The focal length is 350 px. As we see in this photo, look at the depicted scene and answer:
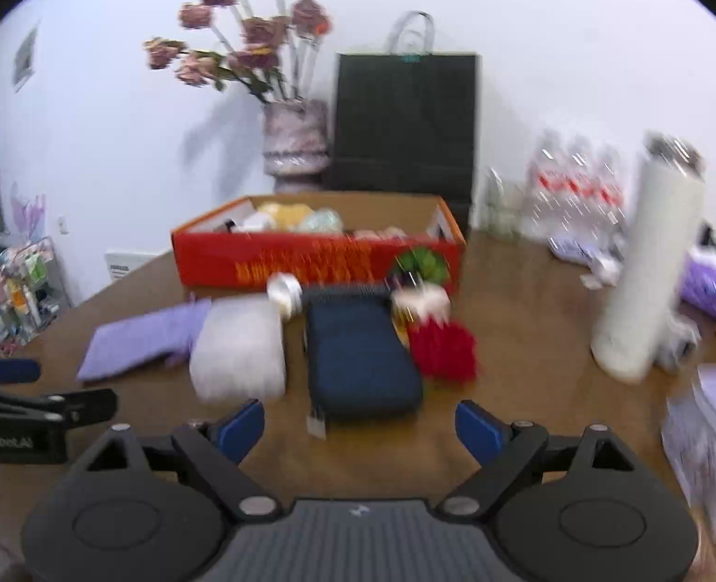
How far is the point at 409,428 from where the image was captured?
20.5 centimetres

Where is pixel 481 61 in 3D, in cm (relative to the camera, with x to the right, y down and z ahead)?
(22.7, -43.8, 51.6)

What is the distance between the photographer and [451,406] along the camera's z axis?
0.728 ft

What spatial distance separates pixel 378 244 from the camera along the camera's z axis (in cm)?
32.7

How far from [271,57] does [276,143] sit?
0.551ft

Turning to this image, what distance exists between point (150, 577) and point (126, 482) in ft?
0.087

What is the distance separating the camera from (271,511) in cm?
4.9

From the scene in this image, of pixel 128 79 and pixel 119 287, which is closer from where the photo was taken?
pixel 119 287

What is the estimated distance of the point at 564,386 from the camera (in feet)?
0.767

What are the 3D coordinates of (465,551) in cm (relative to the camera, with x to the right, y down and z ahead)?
(1.6, 3.8, 3.9)

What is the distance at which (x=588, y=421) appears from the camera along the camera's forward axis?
0.198 m

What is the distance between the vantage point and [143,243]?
3.209ft

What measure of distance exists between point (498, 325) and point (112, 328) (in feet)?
1.315

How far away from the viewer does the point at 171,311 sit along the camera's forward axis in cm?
32.2

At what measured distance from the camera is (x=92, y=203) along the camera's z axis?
987mm

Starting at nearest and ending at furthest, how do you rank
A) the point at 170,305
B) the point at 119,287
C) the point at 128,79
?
1. the point at 170,305
2. the point at 119,287
3. the point at 128,79

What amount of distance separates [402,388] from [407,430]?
30 mm

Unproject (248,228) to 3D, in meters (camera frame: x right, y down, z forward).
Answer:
(-0.153, -0.090, 0.464)

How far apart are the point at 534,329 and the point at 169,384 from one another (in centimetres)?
33.6

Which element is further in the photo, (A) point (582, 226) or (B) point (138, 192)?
(B) point (138, 192)

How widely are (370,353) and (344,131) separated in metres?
0.465

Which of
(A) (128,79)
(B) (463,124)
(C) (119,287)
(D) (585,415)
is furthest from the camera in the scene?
(A) (128,79)
